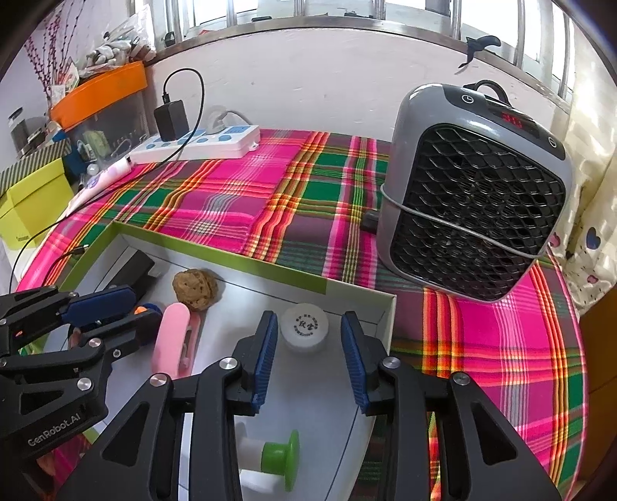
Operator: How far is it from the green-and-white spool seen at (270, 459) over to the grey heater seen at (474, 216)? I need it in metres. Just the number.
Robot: 0.150
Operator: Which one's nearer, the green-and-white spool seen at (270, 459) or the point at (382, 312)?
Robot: green-and-white spool seen at (270, 459)
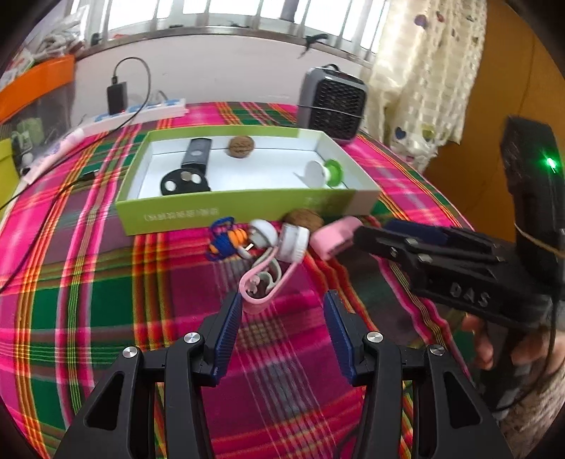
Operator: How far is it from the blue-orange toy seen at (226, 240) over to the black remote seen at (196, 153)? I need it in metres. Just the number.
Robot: 0.121
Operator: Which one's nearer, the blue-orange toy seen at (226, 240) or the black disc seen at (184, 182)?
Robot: blue-orange toy
